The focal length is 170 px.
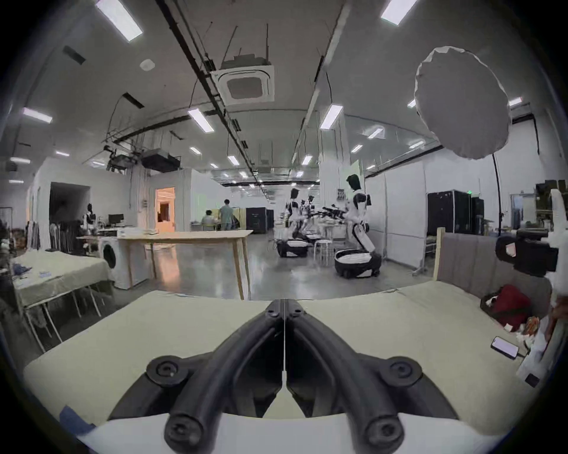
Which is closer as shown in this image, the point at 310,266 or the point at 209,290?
the point at 209,290

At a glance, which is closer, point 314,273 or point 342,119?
point 314,273

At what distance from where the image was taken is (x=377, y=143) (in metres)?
6.818

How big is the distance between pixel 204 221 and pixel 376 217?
538.4 centimetres

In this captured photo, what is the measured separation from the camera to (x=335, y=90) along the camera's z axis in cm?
417.0

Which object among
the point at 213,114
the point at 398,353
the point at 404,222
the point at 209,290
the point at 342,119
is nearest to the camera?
the point at 398,353

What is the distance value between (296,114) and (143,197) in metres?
7.349

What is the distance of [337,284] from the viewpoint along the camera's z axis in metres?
2.126

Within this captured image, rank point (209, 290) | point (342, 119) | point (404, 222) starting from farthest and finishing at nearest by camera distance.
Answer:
point (342, 119) > point (404, 222) > point (209, 290)

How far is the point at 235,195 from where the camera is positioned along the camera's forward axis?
806.0 centimetres

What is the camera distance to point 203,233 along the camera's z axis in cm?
192.8

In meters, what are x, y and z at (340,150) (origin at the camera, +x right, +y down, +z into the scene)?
(2.038, -2.803, 5.532)

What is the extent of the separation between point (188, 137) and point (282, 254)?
7.334 metres

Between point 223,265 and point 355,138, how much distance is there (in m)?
7.541

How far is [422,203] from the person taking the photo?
2.019 metres

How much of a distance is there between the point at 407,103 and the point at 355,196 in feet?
18.500

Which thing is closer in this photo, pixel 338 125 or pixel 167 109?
pixel 167 109

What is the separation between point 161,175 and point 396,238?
851.0cm

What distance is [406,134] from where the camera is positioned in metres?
5.959

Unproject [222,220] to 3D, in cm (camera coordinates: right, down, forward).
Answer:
(-221.5, -23.6, 579.4)

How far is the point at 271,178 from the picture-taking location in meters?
8.551

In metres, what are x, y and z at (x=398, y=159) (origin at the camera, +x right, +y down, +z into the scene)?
(6.037, -3.614, 7.087)

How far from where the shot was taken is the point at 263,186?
26.236ft
